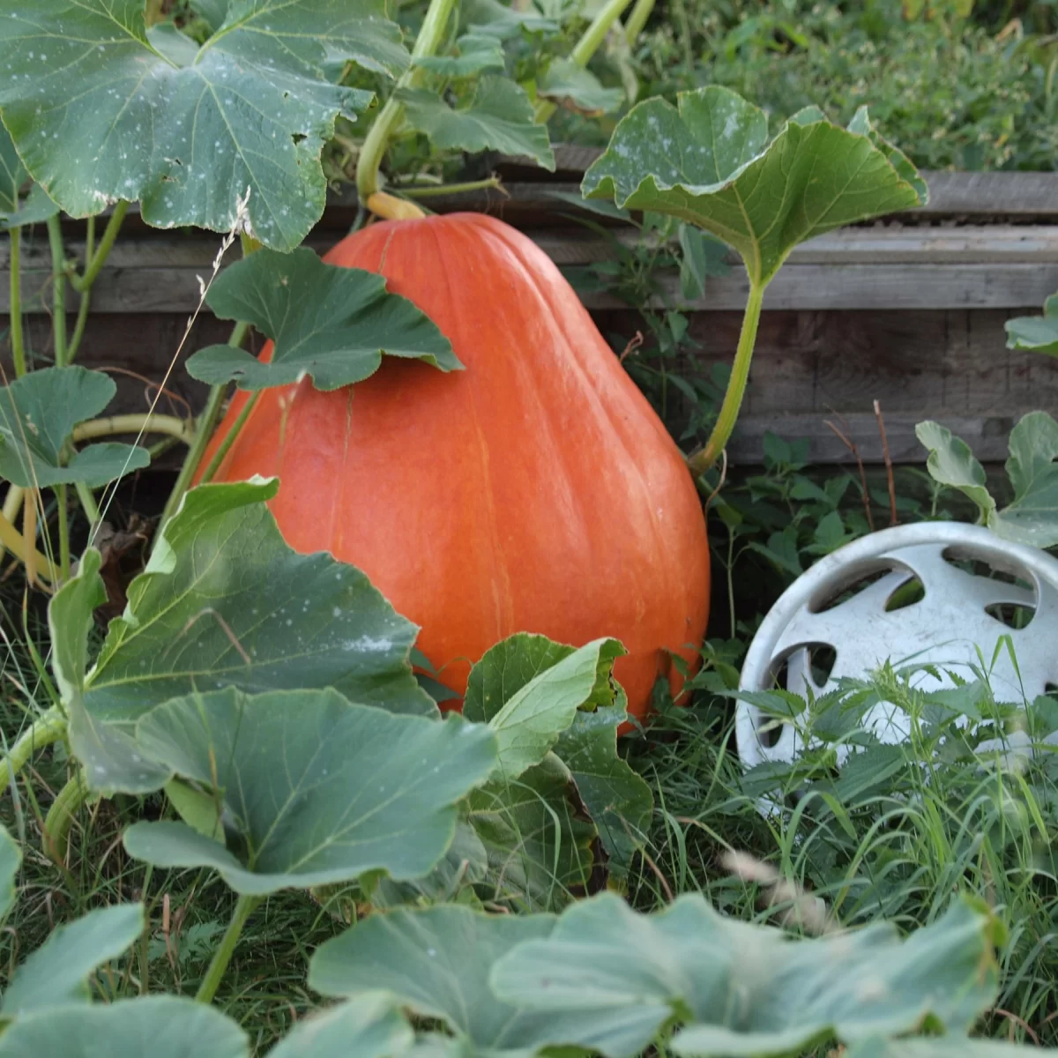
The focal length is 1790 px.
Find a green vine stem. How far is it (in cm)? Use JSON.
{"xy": [202, 434], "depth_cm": 206.9}
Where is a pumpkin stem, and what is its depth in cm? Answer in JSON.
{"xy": [733, 386], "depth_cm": 209.3}
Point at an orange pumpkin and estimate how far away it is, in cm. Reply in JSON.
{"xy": [491, 464], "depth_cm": 192.8}
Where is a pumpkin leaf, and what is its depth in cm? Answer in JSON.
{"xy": [221, 629], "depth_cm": 161.3}
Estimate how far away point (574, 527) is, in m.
1.95
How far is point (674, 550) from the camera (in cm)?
203.0
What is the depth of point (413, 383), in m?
1.95
